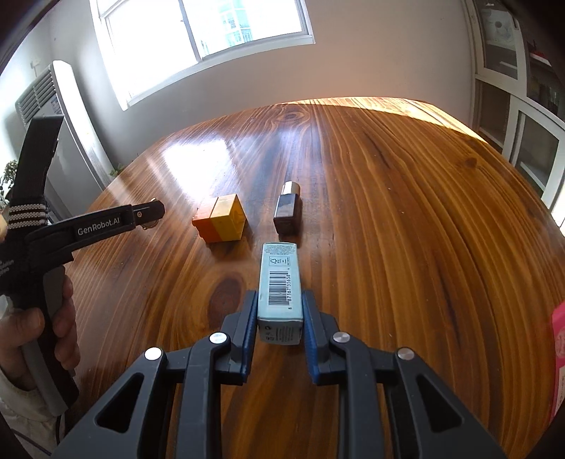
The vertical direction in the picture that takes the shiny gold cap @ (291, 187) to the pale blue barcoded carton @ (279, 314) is down.
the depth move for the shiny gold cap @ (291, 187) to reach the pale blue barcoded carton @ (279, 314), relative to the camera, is closer
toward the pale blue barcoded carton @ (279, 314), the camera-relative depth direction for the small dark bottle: closer
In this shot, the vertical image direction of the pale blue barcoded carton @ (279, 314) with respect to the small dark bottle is down.
